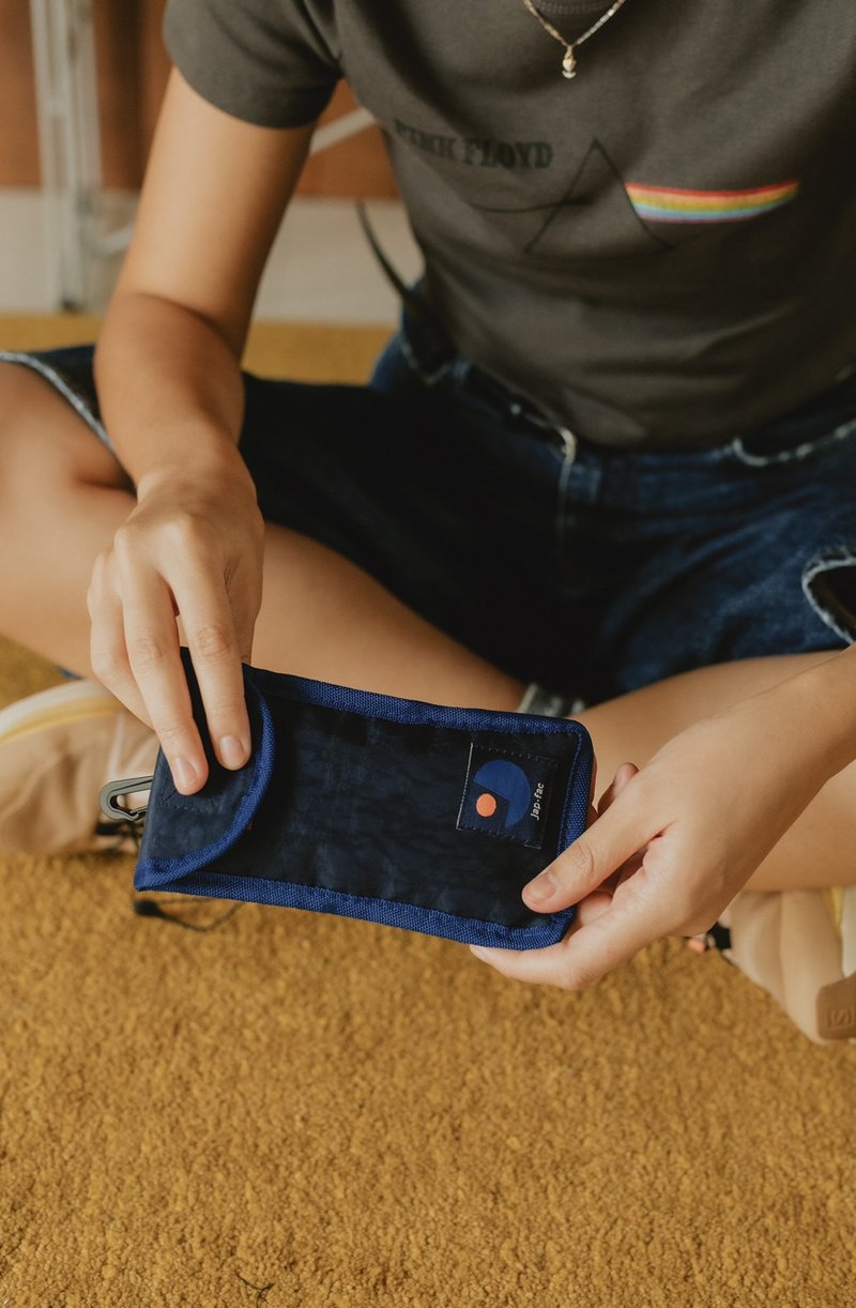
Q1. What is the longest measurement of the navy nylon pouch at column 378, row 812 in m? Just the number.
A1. 0.18

